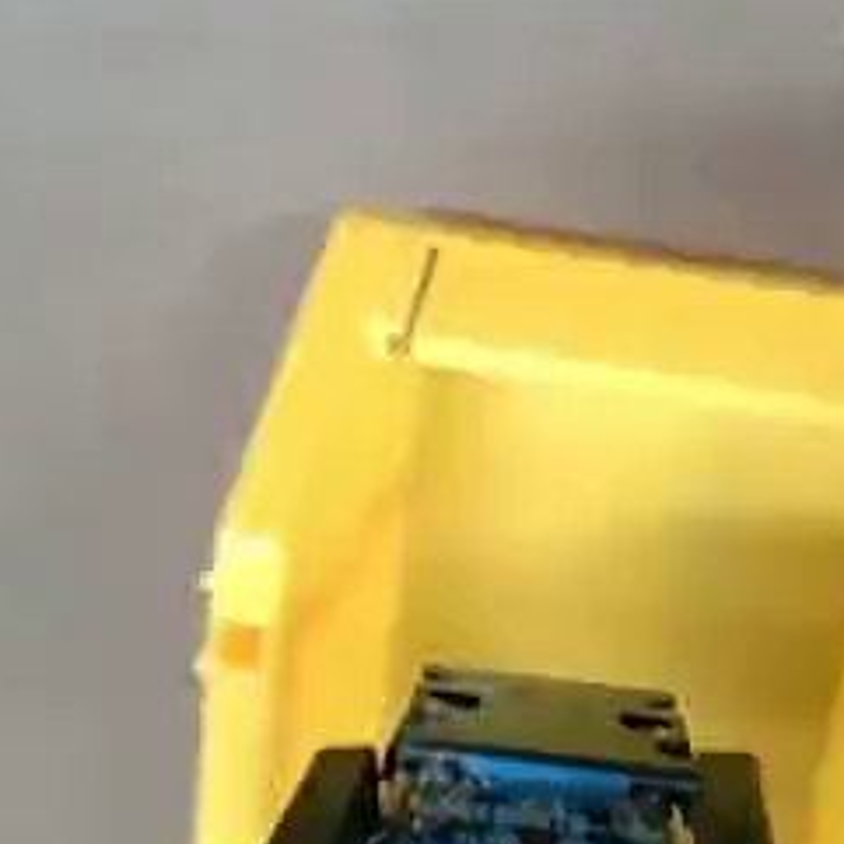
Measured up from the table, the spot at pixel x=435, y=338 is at 4.0 cm.
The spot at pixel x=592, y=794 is 9.6 cm above the table.
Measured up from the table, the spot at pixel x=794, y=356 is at 3.1 cm.
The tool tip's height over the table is 9.4 cm.
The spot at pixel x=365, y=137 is 0.0 cm above the table.
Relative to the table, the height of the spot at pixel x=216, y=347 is 0.0 cm.
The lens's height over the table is 23.3 cm.
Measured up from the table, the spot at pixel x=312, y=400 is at 5.0 cm.
